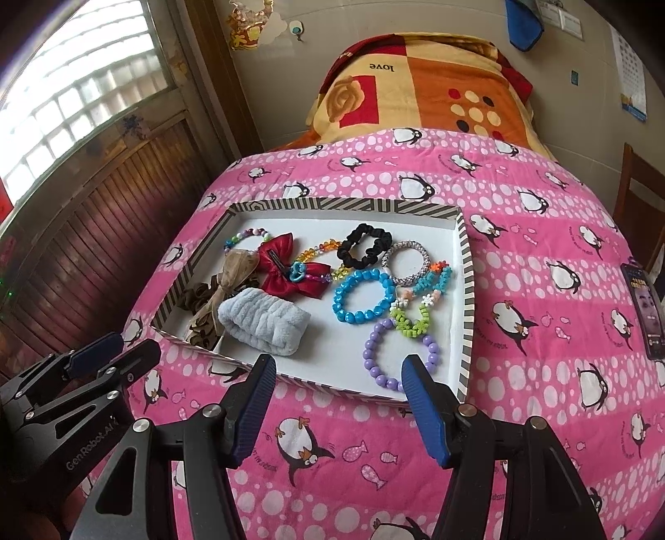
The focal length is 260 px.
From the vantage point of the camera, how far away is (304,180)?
405mm

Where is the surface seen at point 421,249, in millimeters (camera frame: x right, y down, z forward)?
(96, -50, 270)

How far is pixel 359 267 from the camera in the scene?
27.4 cm

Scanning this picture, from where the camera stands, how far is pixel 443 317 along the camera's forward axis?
22.8 centimetres

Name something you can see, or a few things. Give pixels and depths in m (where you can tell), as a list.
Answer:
- red bow (276, 282): 0.275 m
- phone (646, 312)
- blue bead bracelet (364, 297)
- purple bead bracelet (399, 357)
- striped-rim white tray (333, 206): 0.321 m
- white fluffy band (264, 320)

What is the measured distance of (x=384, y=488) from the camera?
0.15m

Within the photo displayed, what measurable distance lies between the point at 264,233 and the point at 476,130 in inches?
17.57

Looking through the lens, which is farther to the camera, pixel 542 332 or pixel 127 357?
pixel 542 332

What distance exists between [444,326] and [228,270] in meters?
0.23

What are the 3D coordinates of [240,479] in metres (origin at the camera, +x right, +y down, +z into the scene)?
(-0.082, 0.161, 0.170)

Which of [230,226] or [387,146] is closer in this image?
[230,226]

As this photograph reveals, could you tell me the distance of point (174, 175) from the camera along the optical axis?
1.610 ft

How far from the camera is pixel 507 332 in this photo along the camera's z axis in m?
0.21

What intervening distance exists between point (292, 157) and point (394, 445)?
50.4 cm

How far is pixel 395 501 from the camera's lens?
144 mm

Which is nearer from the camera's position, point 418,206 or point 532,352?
point 532,352

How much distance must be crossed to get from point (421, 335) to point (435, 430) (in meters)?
0.16

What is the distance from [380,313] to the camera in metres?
0.24
